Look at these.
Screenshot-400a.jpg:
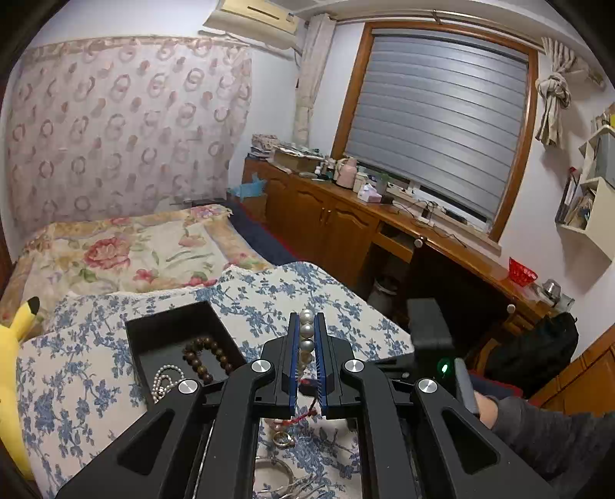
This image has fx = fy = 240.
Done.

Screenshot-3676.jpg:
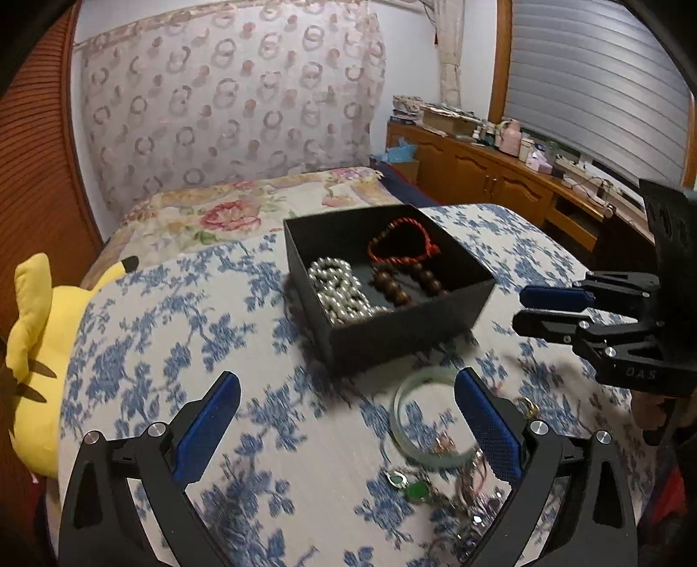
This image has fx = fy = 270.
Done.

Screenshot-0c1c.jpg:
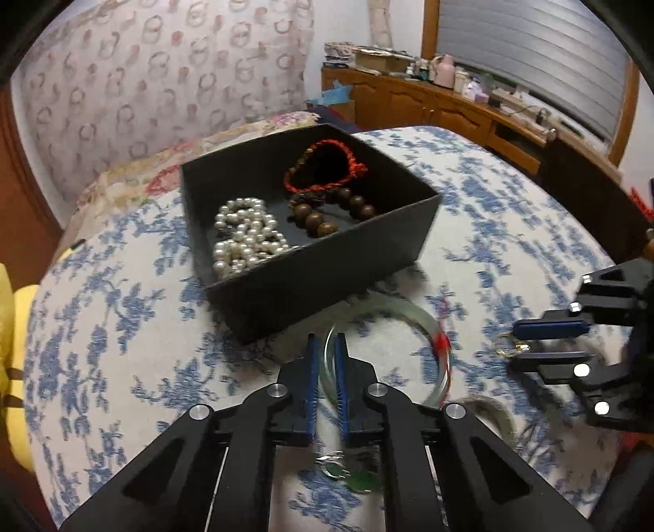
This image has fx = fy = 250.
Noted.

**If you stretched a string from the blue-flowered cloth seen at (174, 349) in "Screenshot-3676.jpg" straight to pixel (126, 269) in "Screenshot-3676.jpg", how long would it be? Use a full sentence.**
Pixel (126, 269) in "Screenshot-3676.jpg" lies at a distance from the blue-flowered cloth seen at (174, 349) in "Screenshot-3676.jpg" of about 0.47 meters.

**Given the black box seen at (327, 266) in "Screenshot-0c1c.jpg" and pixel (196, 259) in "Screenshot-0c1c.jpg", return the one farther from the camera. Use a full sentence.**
Between the black box seen at (327, 266) in "Screenshot-0c1c.jpg" and pixel (196, 259) in "Screenshot-0c1c.jpg", the object deeper in the scene is the black box seen at (327, 266) in "Screenshot-0c1c.jpg".

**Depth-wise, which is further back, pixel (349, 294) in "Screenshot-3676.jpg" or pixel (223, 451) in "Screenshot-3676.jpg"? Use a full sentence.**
Given pixel (349, 294) in "Screenshot-3676.jpg" and pixel (223, 451) in "Screenshot-3676.jpg", the farther one from the lens is pixel (349, 294) in "Screenshot-3676.jpg".

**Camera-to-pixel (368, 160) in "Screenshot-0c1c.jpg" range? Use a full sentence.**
The camera is separated from pixel (368, 160) in "Screenshot-0c1c.jpg" by 0.16 meters.

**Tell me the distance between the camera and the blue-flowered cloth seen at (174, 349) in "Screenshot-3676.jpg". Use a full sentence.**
The blue-flowered cloth seen at (174, 349) in "Screenshot-3676.jpg" lies at roughly 0.18 meters from the camera.

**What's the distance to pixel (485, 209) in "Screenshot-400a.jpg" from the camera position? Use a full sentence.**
As far as I can tell, pixel (485, 209) in "Screenshot-400a.jpg" is 1.24 meters from the camera.

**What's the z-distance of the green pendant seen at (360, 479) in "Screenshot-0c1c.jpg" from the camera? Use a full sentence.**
The camera is separated from the green pendant seen at (360, 479) in "Screenshot-0c1c.jpg" by 0.09 meters.

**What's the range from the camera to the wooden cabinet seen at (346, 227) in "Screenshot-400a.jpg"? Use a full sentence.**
The distance between the lens and the wooden cabinet seen at (346, 227) in "Screenshot-400a.jpg" is 1.51 meters.

